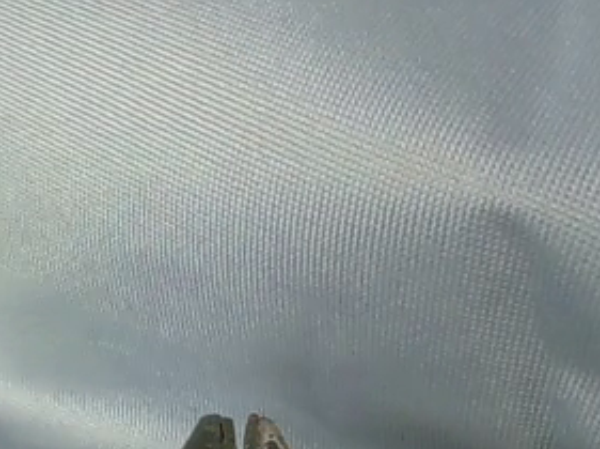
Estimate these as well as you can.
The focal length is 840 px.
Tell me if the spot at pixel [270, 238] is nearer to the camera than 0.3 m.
yes

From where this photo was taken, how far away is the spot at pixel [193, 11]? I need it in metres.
approximately 0.192 m

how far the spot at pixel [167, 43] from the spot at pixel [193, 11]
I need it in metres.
approximately 0.009 m

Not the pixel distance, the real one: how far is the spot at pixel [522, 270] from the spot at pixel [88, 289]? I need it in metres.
approximately 0.094 m

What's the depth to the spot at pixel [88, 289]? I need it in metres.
approximately 0.189 m

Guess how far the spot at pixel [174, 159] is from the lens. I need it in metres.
approximately 0.183 m

